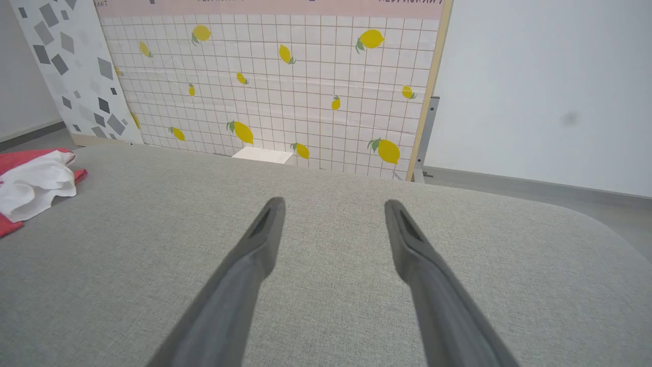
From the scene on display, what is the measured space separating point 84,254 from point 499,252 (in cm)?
47.4

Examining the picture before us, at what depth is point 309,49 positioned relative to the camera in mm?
800

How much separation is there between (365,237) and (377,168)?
26.78 inches

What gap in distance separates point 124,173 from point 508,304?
56.7 cm

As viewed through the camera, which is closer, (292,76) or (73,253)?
(73,253)

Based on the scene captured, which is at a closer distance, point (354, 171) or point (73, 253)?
point (73, 253)

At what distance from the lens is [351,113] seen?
0.873 meters

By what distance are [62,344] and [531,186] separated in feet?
4.469

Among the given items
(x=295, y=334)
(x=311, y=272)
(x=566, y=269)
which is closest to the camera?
(x=295, y=334)

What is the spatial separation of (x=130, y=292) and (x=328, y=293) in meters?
0.188

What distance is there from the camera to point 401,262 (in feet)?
0.279

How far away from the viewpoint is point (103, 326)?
0.673ft

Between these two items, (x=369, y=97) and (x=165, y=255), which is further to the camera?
(x=369, y=97)

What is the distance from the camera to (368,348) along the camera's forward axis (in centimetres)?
19.5

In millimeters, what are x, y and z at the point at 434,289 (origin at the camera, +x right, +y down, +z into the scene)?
(29, 29, 67)

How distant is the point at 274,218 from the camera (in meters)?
0.097

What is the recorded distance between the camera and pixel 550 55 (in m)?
0.787

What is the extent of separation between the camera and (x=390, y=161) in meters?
0.925

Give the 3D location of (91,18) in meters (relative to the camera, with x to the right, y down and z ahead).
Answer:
(-0.919, -0.644, 0.922)

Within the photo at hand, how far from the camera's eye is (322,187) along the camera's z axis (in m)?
0.397

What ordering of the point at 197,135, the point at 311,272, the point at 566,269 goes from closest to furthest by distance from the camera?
the point at 311,272
the point at 566,269
the point at 197,135

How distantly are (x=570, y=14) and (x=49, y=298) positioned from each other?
4.249 ft

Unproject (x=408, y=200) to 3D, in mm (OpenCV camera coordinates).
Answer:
(124, 27, 377)
